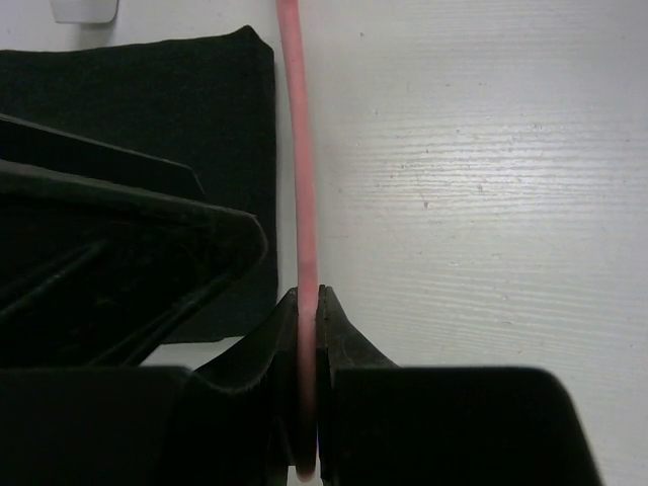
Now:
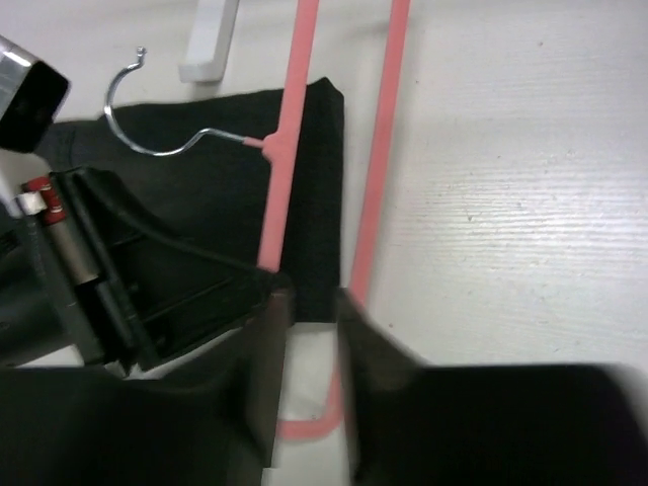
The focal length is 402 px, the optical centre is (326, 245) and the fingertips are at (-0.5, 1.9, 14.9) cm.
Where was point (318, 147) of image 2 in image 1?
[245, 118]
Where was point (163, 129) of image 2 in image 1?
[38, 85]
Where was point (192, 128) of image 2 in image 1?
[77, 86]
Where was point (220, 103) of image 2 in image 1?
[112, 55]
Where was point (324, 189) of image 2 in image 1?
[253, 172]
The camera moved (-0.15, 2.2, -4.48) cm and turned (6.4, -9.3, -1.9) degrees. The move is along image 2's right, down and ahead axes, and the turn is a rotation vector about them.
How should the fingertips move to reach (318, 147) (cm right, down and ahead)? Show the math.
In image 1: (245, 118)
Lens distortion: small
Corrected for the turn = (245, 118) rotated by (-6.4, 9.3, 1.9) degrees = (316, 166)
Disparity in y = 166 - 147 = 19 px
Pixels from centre = 166 - 245 = -79 px
Depth = (focal length * move down - pixels from centre * move ahead) / disparity = (402 * 2.2 - (-79) * (-4.48)) / 19 = (884.4 - 353.92) / 19 = 530.48 / 19 = 27.9 cm
Right of the camera = (x - centre x) * depth / focal length = (318 - 326) * 27.9 / 402 = -0.6 cm
Down from the camera = (y - centre y) * depth / focal length = (147 - 245) * 27.9 / 402 = -6.8 cm
From the fingertips = (right, down, depth) - fingertips = (-0.6, -6.8, 27.9) - (-0.5, 1.9, 14.9) = (-0.1, -8.7, 13.0) cm
Would the fingertips close on that exact spot? no
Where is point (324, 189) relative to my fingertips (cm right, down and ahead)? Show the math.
In image 1: (253, 172)
Lens distortion: small
Corrected for the turn = (253, 172) rotated by (-6.4, 9.3, 1.9) degrees = (321, 217)
Disparity in y = 217 - 189 = 28 px
Pixels from centre = 217 - 245 = -28 px
Depth = (focal length * move down - pixels from centre * move ahead) / disparity = (402 * 2.2 - (-28) * (-4.48)) / 28 = (884.4 - 125.44) / 28 = 758.96 / 28 = 27.1 cm
Right of the camera = (x - centre x) * depth / focal length = (324 - 326) * 27.1 / 402 = -0.1 cm
Down from the camera = (y - centre y) * depth / focal length = (189 - 245) * 27.1 / 402 = -3.8 cm
From the fingertips = (right, down, depth) - fingertips = (-0.1, -3.8, 27.1) - (-0.5, 1.9, 14.9) = (0.4, -5.7, 12.2) cm
Would the fingertips close on that exact spot? no
